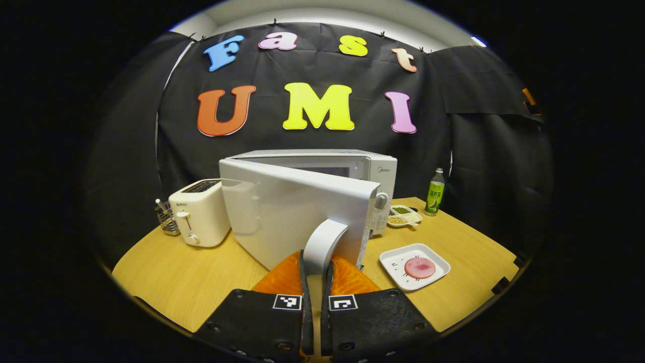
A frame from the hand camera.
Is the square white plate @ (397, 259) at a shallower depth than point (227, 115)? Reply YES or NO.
YES
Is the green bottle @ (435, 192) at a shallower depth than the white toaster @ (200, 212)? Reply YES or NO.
NO
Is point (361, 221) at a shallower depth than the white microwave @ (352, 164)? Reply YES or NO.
YES
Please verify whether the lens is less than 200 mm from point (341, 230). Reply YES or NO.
YES
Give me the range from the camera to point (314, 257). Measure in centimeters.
11.2 cm
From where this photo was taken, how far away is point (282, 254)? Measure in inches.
7.5 in
